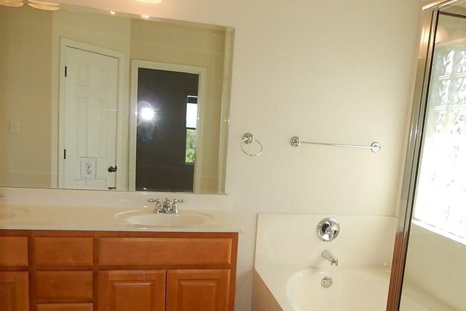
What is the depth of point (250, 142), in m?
2.808
